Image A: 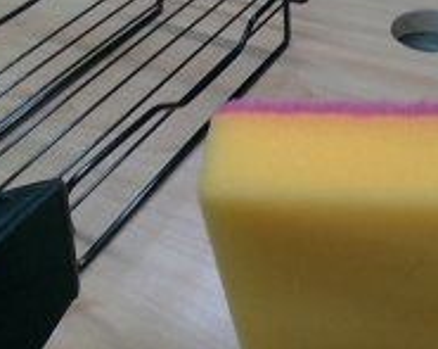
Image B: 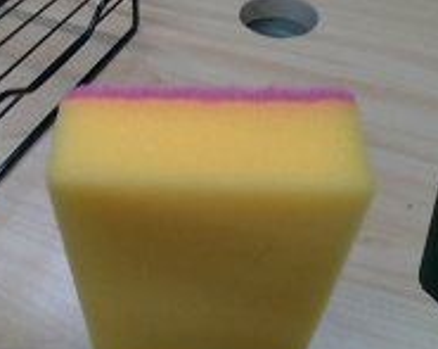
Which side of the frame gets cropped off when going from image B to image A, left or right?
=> Right
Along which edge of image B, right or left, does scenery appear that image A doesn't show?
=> Right
